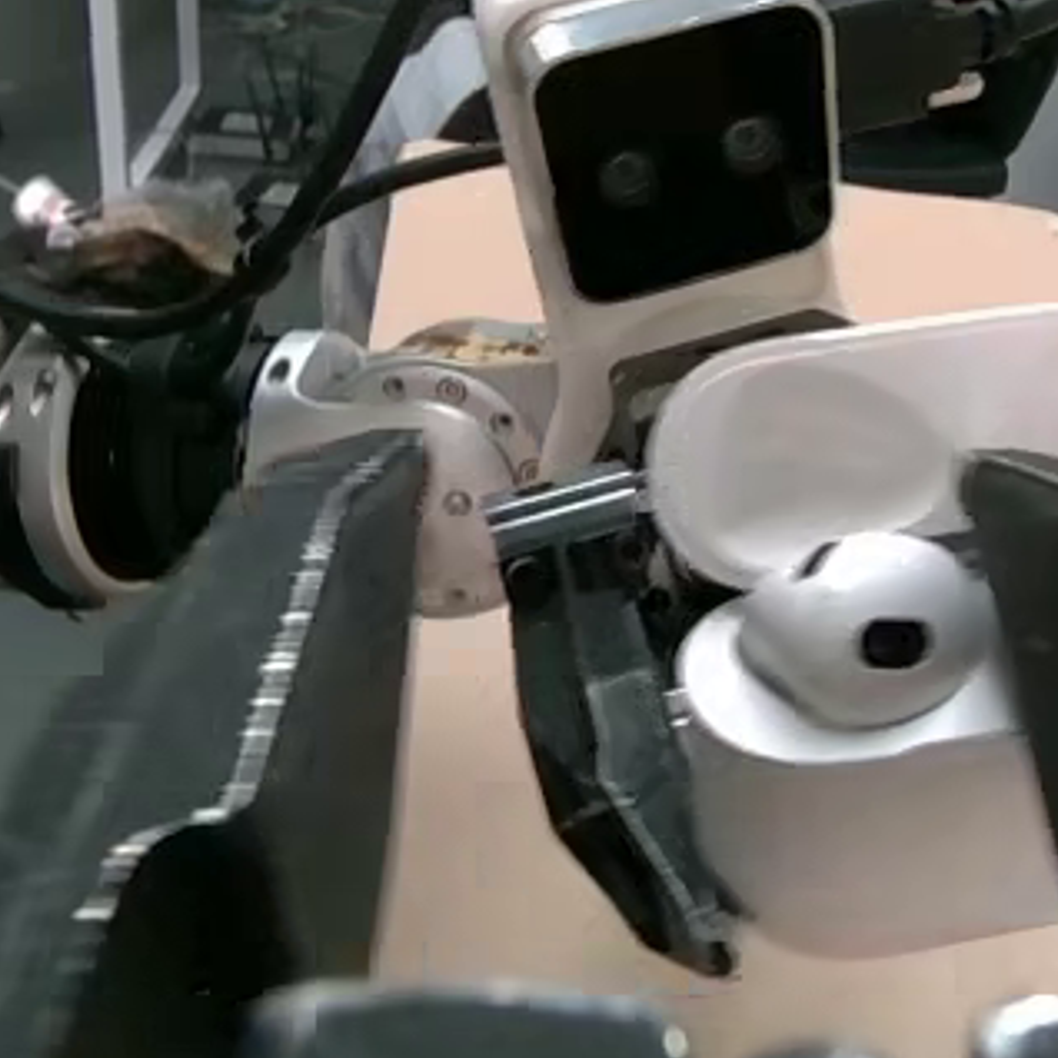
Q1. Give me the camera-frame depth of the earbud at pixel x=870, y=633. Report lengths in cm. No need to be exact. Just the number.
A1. 11

